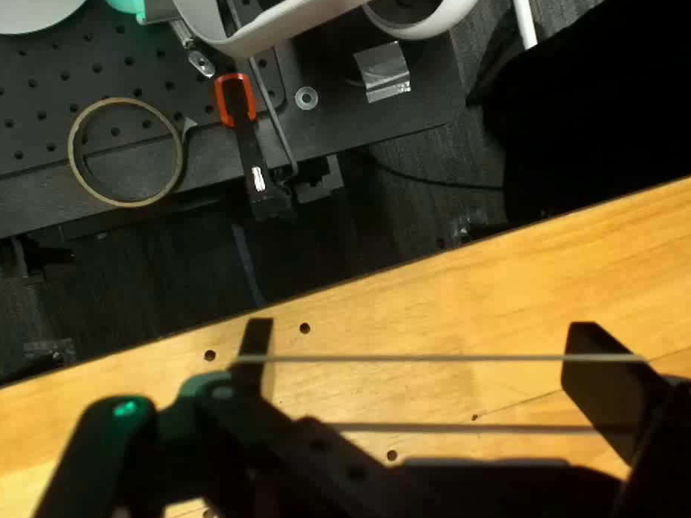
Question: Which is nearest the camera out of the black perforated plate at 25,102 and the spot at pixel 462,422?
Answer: Measured from the camera, the closer of the black perforated plate at 25,102 and the spot at pixel 462,422 is the black perforated plate at 25,102.

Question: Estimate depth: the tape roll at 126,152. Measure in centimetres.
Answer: Relative to the camera, the tape roll at 126,152 sits at a depth of 41.0 centimeters.

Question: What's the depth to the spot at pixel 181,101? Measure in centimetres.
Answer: The photo places the spot at pixel 181,101 at a depth of 41.1 centimeters.

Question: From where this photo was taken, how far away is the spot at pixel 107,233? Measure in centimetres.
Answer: The spot at pixel 107,233 lies at roughly 116.1 centimeters from the camera.

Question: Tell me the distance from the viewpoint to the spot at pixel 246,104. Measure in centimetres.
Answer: In this image, the depth of the spot at pixel 246,104 is roughly 40.5 centimeters.

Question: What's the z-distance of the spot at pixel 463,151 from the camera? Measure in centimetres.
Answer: The distance between the camera and the spot at pixel 463,151 comes out to 127.6 centimeters.

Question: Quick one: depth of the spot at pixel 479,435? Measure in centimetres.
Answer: The distance from the camera to the spot at pixel 479,435 is 47.3 centimeters.

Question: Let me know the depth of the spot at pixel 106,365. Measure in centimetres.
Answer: The camera sees the spot at pixel 106,365 at a depth of 42.4 centimeters.

